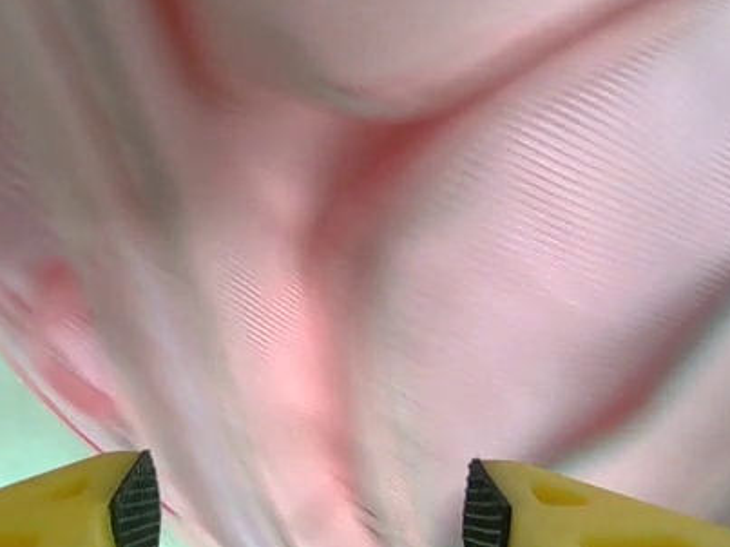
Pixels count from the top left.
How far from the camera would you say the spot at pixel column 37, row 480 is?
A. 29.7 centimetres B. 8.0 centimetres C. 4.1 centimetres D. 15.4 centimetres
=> B. 8.0 centimetres
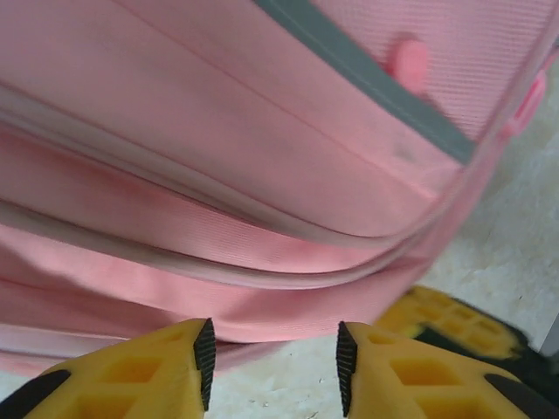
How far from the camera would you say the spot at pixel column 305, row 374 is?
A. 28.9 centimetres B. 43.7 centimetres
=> A. 28.9 centimetres
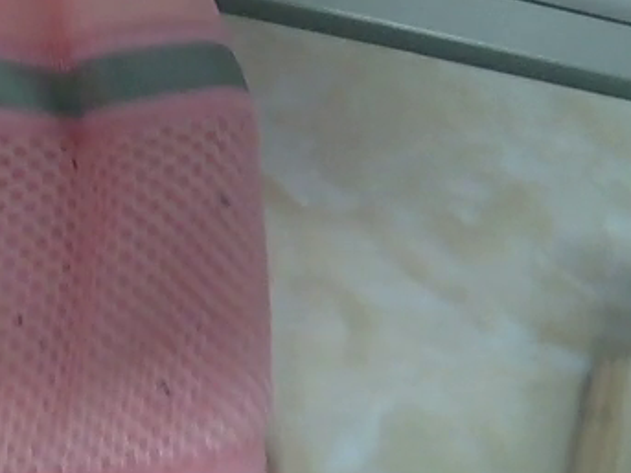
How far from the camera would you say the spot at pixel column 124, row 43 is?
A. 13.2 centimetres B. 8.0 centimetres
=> A. 13.2 centimetres
